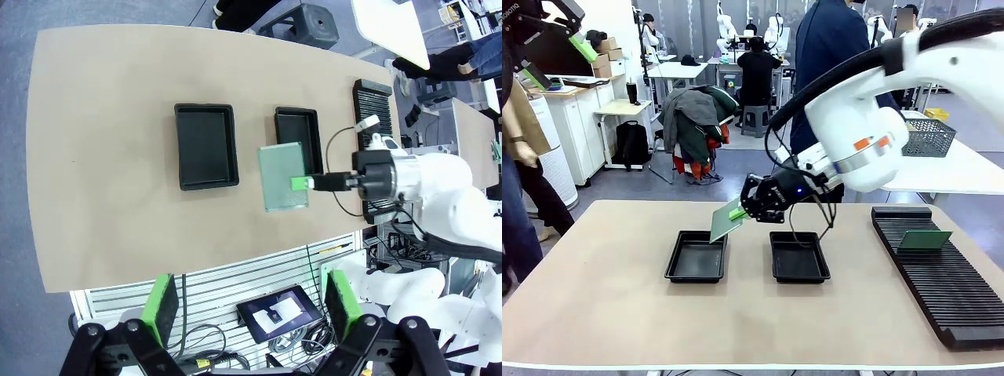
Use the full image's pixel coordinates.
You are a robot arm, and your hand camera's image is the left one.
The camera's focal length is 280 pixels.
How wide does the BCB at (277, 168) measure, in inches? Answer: 3.2 inches
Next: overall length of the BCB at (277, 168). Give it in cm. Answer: 12.0 centimeters
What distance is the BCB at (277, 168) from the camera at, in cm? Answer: 51.4 centimeters
